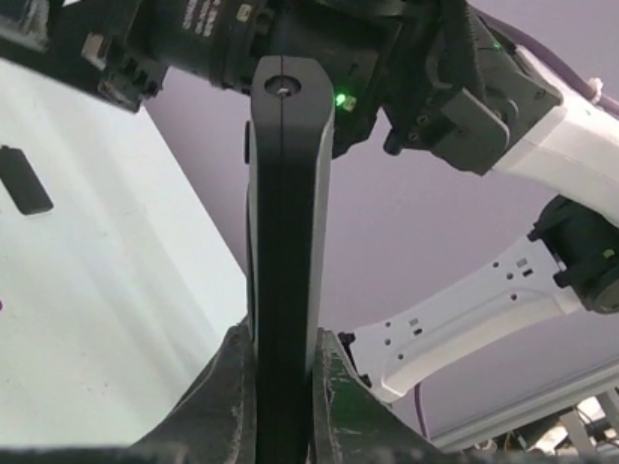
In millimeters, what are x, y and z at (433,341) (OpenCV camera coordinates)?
(107, 95, 508)

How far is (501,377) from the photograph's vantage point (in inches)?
33.73

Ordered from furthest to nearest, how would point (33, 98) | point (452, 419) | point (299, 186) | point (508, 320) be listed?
point (452, 419), point (33, 98), point (508, 320), point (299, 186)

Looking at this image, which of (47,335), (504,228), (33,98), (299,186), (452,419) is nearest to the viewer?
(299,186)

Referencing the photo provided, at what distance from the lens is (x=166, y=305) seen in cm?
58.4

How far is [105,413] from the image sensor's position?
42.6 centimetres

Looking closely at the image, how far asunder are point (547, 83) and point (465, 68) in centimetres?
7.4

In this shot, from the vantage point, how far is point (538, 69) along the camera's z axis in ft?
1.034

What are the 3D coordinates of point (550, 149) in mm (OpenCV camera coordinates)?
(140, -48, 344)

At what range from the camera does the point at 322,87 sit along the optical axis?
9.1cm

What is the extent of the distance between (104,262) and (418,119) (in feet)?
1.143

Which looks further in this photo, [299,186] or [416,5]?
[416,5]

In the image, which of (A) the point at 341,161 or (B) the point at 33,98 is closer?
(B) the point at 33,98

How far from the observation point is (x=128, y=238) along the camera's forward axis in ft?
1.905

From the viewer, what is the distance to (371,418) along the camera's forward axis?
8.8 centimetres

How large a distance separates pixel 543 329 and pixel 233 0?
0.717 meters

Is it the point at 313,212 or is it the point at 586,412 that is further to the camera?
the point at 586,412

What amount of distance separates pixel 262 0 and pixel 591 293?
335 mm

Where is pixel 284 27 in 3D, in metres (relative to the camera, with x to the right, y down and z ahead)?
(-0.011, -0.090, 0.263)

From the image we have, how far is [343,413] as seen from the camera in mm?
90

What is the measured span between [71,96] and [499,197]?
55.0 centimetres

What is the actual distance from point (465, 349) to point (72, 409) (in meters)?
0.322

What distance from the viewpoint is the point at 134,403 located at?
1.514ft
